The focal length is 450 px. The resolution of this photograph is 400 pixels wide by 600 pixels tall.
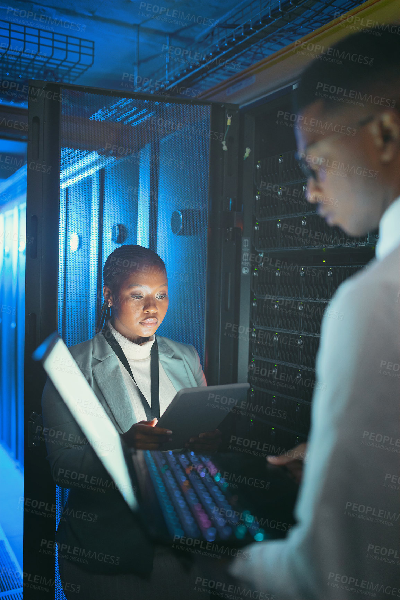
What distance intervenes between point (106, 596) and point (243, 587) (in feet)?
2.58

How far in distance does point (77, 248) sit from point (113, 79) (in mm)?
2084

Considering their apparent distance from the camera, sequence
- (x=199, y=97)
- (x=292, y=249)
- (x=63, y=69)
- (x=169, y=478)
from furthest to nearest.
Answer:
(x=63, y=69) → (x=199, y=97) → (x=292, y=249) → (x=169, y=478)

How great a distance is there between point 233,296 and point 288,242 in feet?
0.97

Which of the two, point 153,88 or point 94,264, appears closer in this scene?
point 94,264

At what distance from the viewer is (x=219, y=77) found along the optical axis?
8.64ft

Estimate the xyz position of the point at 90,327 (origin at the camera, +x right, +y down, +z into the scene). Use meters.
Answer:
(-0.37, 0.09, 1.54)

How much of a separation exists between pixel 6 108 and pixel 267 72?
2.91 ft

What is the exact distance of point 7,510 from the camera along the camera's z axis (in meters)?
2.82

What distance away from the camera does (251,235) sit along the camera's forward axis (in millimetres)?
1582

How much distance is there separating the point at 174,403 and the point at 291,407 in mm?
398

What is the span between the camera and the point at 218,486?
106 centimetres

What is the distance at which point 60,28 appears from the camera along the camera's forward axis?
2461mm

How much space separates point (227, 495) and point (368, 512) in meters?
0.47

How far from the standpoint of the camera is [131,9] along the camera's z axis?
2.23 metres

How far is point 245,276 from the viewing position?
1.59m

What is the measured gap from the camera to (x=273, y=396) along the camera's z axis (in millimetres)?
1504

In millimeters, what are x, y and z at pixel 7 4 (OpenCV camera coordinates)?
(-935, -1438, 2199)

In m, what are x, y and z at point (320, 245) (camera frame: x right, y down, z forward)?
(0.35, -0.16, 1.30)

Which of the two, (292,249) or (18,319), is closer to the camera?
(292,249)

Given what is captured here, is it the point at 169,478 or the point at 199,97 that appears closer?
the point at 169,478

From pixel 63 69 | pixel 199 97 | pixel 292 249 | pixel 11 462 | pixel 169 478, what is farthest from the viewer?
pixel 11 462

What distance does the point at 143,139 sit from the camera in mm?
1574
